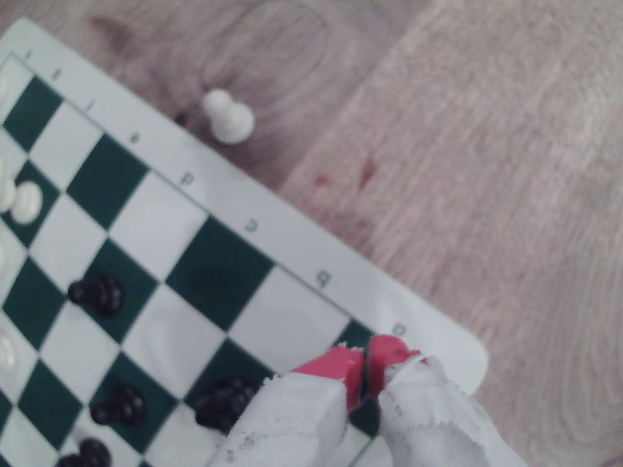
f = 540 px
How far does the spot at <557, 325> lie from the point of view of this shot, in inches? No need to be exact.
roughly 8 inches
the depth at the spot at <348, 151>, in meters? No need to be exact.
roughly 0.22 meters
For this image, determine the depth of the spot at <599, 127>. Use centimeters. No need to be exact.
roughly 20 centimeters
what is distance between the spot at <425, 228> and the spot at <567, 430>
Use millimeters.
roughly 110 millimeters
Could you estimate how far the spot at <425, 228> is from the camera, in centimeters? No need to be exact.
roughly 21 centimeters
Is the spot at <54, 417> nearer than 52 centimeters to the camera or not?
yes
